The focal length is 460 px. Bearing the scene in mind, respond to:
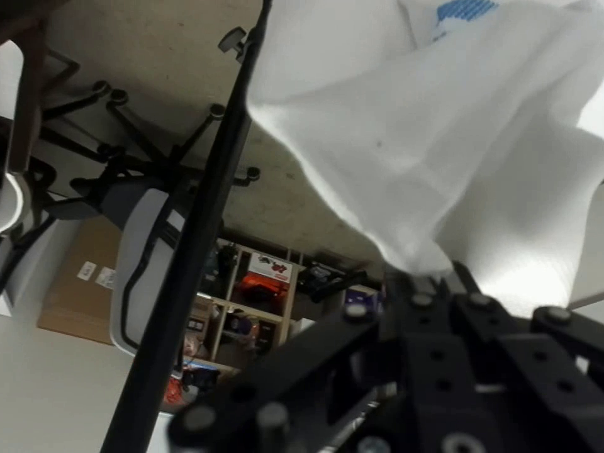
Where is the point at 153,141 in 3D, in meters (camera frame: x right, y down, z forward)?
(-0.707, -0.405, 2.267)

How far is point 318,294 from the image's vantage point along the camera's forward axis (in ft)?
12.62

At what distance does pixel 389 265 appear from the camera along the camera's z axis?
0.16 m

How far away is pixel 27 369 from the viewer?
7.688 feet

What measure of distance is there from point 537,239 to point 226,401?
128 mm

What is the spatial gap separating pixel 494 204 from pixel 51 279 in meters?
2.75

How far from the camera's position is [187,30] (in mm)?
1699

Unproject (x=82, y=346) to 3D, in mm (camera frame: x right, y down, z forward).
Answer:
(-1130, 620, 2474)

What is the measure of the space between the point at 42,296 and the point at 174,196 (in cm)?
119.7

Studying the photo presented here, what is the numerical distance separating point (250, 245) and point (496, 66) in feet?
11.36

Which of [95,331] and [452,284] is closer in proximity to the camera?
[452,284]

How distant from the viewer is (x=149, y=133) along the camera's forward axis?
7.272ft

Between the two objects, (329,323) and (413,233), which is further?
(413,233)

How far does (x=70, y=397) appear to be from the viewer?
236.6cm

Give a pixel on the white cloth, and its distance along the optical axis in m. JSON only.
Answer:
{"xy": [386, 145], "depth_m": 0.172}

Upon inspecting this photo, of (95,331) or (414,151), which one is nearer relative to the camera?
(414,151)

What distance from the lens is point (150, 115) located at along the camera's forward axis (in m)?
2.11

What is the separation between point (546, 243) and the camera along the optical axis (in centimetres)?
16.2
